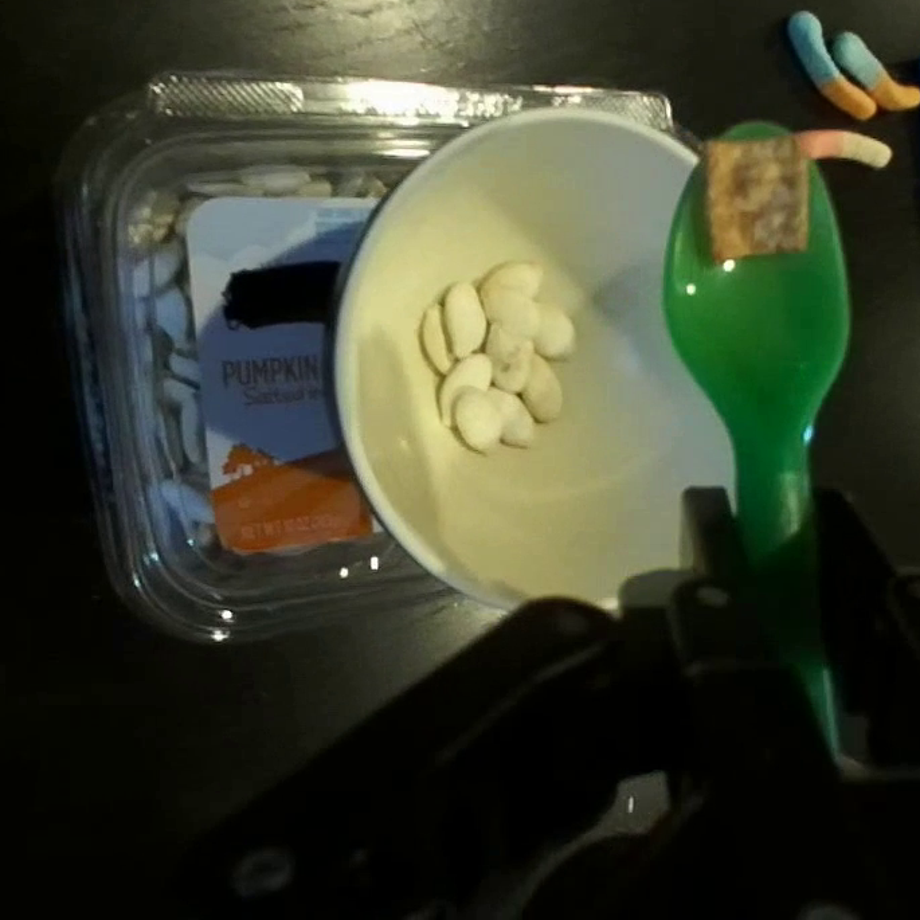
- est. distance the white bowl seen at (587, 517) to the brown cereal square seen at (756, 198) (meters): 0.125
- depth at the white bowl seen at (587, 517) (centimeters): 26.8
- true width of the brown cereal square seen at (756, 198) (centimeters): 1.7
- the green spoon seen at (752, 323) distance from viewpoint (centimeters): 16.0
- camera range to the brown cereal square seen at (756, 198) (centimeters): 16.1
